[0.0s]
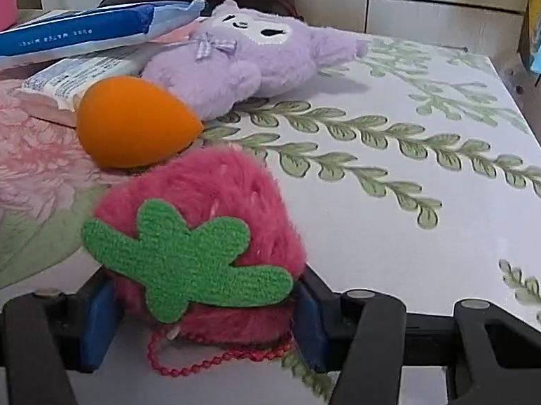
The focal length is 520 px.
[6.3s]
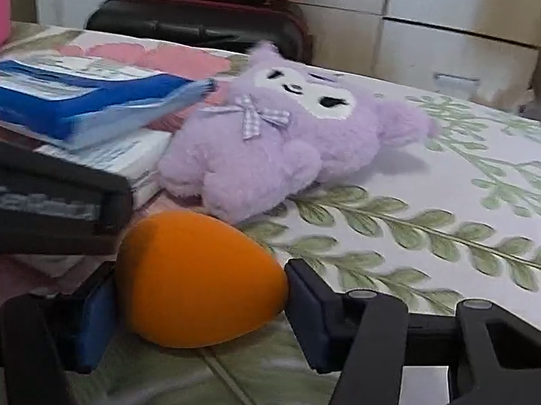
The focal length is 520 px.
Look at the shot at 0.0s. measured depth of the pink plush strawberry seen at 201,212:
4.9 inches
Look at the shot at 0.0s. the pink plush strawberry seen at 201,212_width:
1.8 inches
